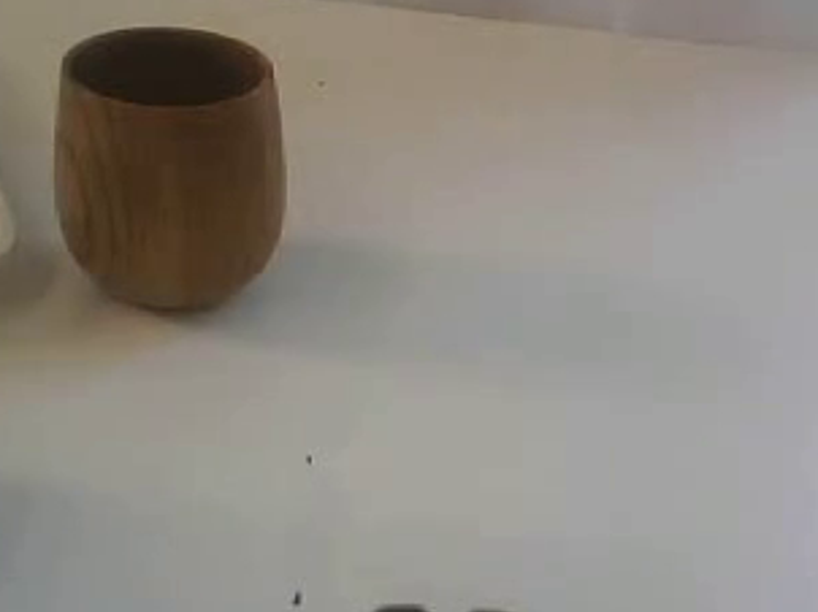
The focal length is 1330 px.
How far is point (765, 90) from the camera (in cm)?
67.4
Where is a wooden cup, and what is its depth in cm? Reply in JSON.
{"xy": [169, 109], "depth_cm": 40.7}
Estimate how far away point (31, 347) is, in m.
0.436
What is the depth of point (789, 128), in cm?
63.8
